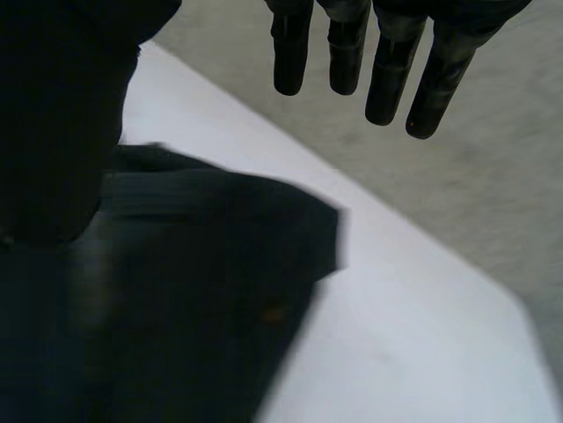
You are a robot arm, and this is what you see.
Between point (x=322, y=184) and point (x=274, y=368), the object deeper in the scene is point (x=322, y=184).
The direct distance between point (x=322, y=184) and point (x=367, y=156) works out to 5 inches.
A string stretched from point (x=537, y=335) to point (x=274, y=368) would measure 25 inches.
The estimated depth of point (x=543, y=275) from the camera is 25 inches.
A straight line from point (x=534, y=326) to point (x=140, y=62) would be 36 inches long.
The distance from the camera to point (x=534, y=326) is 26 inches.
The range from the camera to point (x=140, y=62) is 26 inches.
